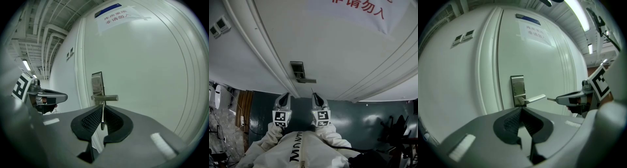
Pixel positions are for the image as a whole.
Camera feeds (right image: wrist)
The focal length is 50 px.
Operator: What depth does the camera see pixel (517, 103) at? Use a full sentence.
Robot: From the lens, pixel (517, 103) is about 243 mm away.
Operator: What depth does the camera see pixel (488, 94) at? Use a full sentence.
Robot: From the lens, pixel (488, 94) is about 195 mm away.
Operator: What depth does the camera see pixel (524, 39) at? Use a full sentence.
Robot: From the lens, pixel (524, 39) is about 266 mm away.
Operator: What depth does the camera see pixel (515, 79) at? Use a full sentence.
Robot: From the lens, pixel (515, 79) is about 243 mm away.
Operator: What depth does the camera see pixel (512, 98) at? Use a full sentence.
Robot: From the lens, pixel (512, 98) is about 243 mm away.
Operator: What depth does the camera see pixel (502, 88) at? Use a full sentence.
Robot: From the lens, pixel (502, 88) is about 228 mm away.
